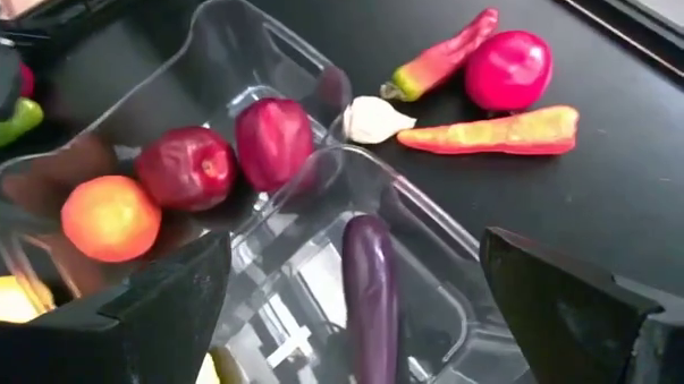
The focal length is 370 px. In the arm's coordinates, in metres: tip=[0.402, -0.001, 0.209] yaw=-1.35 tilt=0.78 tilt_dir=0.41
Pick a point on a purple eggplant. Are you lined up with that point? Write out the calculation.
Purple eggplant: at (372, 288)
Going straight down, the gripper lands at: (389, 301)
Error right in the image ≈ -0.011 m
Error up in the image ≈ 0.010 m
Image right, in the arm's axes = (cos(yaw), sin(yaw)) = (cos(-1.35), sin(-1.35)) = (0.219, -0.976)
Image up, in the arm's axes = (-sin(yaw), cos(yaw)) = (0.976, 0.219)
Move = error right × image right + error up × image up = -0.011 × (0.219, -0.976) + 0.010 × (0.976, 0.219) = (0.007, 0.013) m
New position = tip + move = (0.402, -0.001) + (0.007, 0.013) = (0.409, 0.012) m
Distance to move = √(0.007² + 0.013²) = 0.015 m
Lined up (within 0.02 m)? 0.015 < 0.02, so yes
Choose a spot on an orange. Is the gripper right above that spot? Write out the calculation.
Orange: at (110, 216)
Going straight down, the gripper lands at: (389, 301)
Error right in the image ≈ -0.218 m
Error up in the image ≈ 0.065 m
Image right, in the arm's axes = (cos(yaw), sin(yaw)) = (cos(-1.35), sin(-1.35)) = (0.219, -0.976)
Image up, in the arm's axes = (-sin(yaw), cos(yaw)) = (0.976, 0.219)
Move = error right × image right + error up × image up = -0.218 × (0.219, -0.976) + 0.065 × (0.976, 0.219) = (0.016, 0.227) m
New position = tip + move = (0.402, -0.001) + (0.016, 0.227) = (0.418, 0.226) m
Distance to move = √(0.016² + 0.227²) = 0.228 m
Lined up (within 0.02 m)? 0.228 ≥ 0.02, so no
